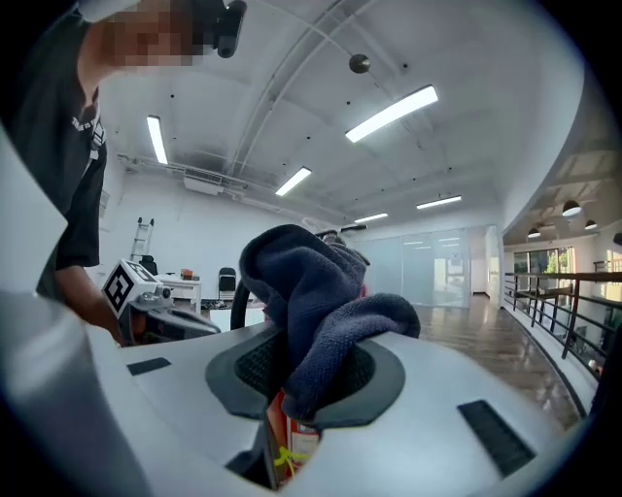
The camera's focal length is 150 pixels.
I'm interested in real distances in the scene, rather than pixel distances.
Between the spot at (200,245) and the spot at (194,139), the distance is 100.0 inches.
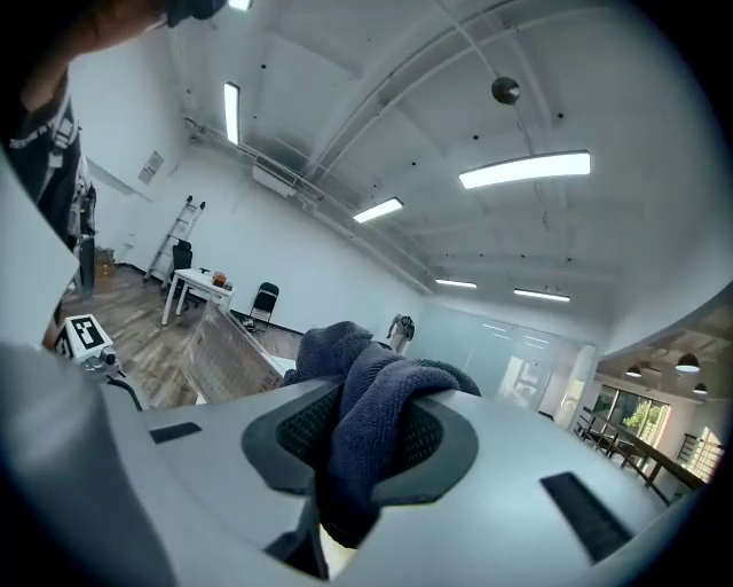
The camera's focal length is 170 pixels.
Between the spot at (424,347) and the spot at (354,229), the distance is 167.6 inches.
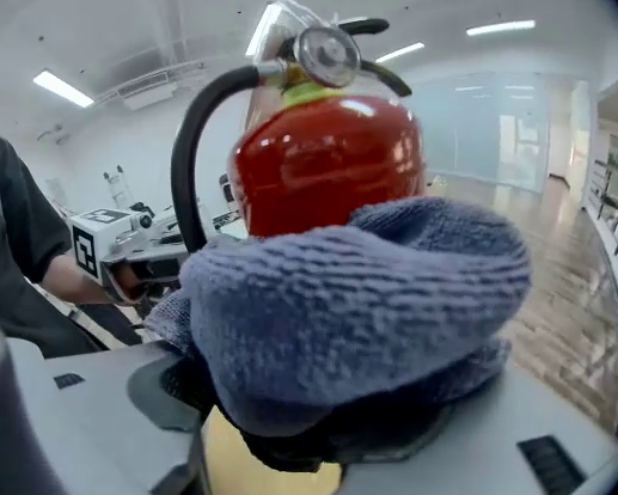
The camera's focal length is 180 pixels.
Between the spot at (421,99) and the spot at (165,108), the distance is 235.6 inches.
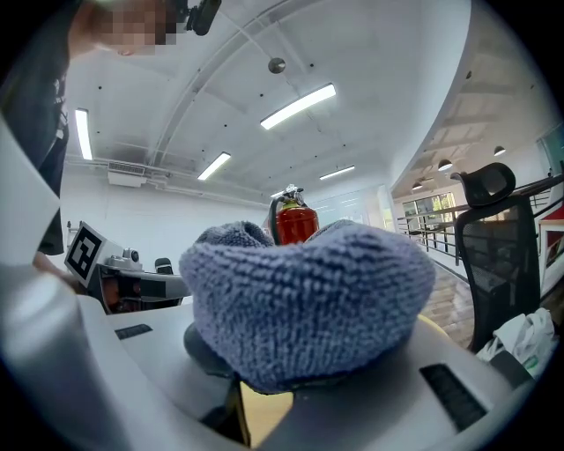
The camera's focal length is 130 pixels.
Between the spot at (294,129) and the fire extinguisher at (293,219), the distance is 148.5 inches.
